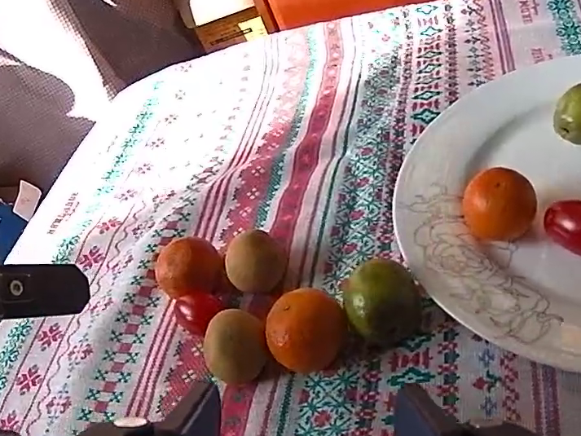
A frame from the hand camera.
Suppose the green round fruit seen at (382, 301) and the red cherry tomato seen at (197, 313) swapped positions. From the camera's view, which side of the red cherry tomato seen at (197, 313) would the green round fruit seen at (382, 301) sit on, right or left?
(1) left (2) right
1
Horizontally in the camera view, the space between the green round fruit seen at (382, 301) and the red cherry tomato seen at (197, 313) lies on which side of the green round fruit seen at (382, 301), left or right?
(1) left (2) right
1
